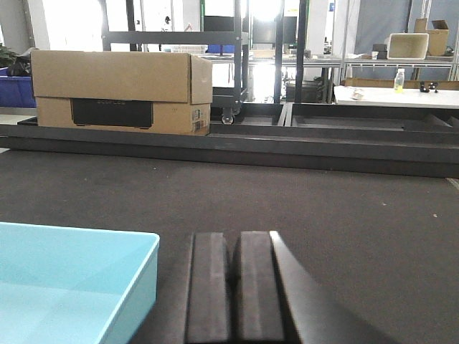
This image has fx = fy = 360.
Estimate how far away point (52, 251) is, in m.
0.489
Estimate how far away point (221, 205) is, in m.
0.770
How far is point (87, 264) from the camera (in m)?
0.486
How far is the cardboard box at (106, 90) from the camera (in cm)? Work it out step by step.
Actual span ~ 53.8 cm
Endpoints: (34, 87), (211, 95)
Apparent span = sqrt((211 - 34)**2 + (95 - 87)**2) = 177 px
Depth = focal length * actual span / apparent span = 360 * 53.8 / 177 = 109.4 cm
